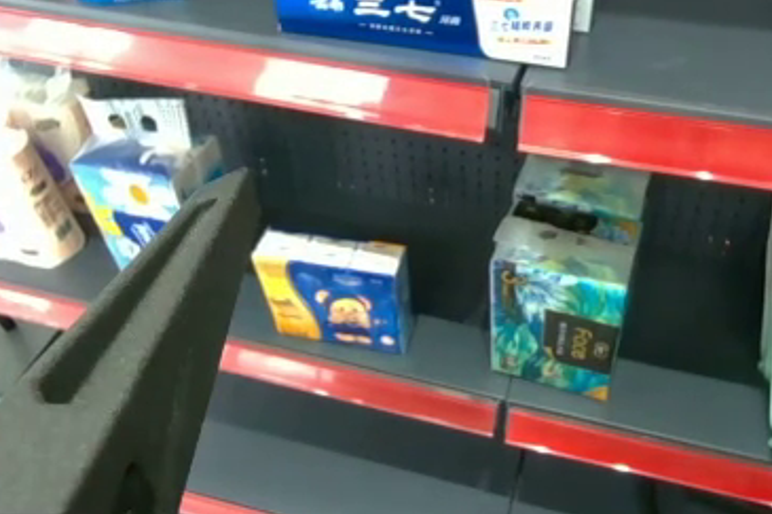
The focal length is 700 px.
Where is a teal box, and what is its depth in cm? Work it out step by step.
Location: (557, 269)
Opposite edges: (491, 292), (621, 323)
Apparent span = sqrt((621 - 491)^2 + (323 - 292)^2) = 134 px
Real span ≈ 12.9 cm
Depth = focal length * real span / apparent span = 700 * 12.9 / 134 = 67.4 cm
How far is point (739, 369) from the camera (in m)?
0.806
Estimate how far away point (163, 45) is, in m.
0.542
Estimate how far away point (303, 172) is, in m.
1.017
